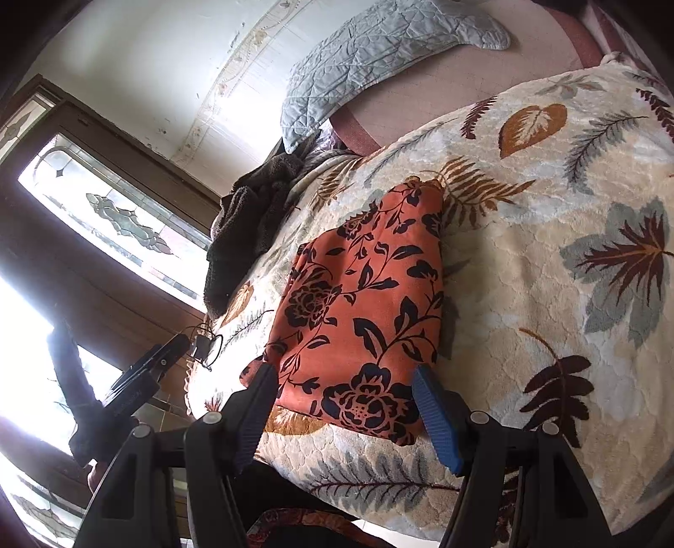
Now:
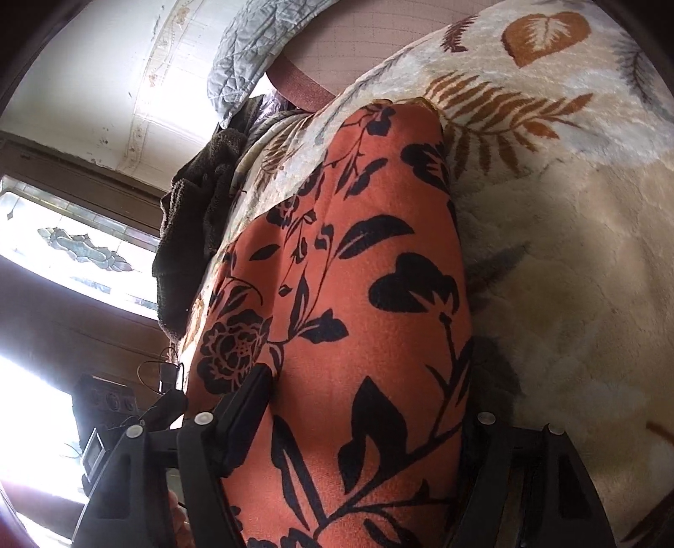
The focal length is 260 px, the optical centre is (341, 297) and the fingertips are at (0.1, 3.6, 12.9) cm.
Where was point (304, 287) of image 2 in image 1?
[368, 270]
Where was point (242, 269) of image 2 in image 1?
[321, 259]
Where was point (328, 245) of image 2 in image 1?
[386, 253]
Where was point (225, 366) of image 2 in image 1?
[305, 310]
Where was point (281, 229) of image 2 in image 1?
[346, 240]
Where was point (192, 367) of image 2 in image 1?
[279, 311]
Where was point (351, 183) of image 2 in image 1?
[396, 226]
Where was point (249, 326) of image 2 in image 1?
[322, 289]
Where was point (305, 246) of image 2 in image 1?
[364, 251]
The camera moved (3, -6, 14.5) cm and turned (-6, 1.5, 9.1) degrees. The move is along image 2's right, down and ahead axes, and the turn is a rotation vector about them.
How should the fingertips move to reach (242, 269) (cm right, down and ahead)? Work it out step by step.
Same point in image 1: (321, 259)
Lens distortion: too large to triangulate
Depth ≈ 19.0 cm
Right of the camera ≈ -7.7 cm
Down from the camera ≈ -2.1 cm
From the fingertips = (right, down, depth) − fingertips = (-7.7, -2.1, 19.0) − (0.1, 3.6, 12.9) = (-7.8, -5.7, 6.1) cm
Between the fingers? no
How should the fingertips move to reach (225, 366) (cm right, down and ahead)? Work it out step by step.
Same point in image 1: (305, 310)
Lens distortion: too large to triangulate
Depth ≈ 16.9 cm
Right of the camera ≈ -8.4 cm
Down from the camera ≈ 5.0 cm
From the fingertips = (right, down, depth) − fingertips = (-8.4, 5.0, 16.9) − (0.1, 3.6, 12.9) = (-8.5, 1.4, 4.0) cm
Between the fingers? no
